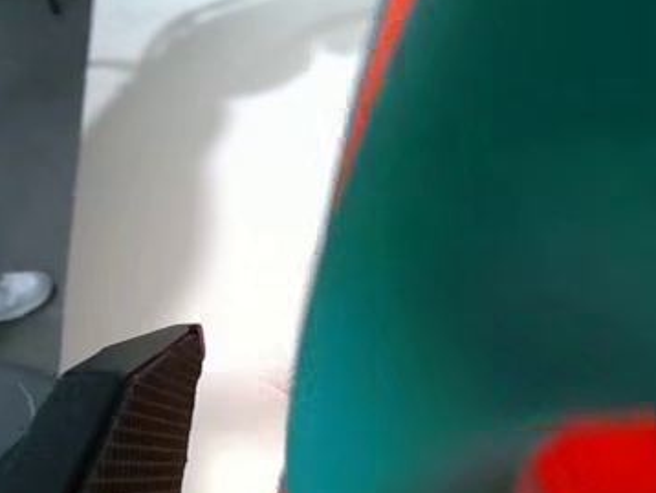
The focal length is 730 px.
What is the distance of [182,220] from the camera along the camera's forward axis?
367 millimetres

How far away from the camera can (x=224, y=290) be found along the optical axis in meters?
0.33

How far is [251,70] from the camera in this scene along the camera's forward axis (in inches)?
17.05

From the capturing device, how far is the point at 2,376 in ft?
1.35

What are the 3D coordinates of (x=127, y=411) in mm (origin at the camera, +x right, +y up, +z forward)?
(-20, -17, 73)

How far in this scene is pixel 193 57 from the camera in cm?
45.0

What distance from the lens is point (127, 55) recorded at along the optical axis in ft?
1.52

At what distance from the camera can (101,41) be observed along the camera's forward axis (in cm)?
48.1

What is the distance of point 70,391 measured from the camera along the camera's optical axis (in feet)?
0.25

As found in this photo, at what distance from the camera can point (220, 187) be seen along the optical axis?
1.236 ft

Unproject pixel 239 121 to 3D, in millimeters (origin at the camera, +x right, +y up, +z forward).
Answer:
(-49, 68, 407)
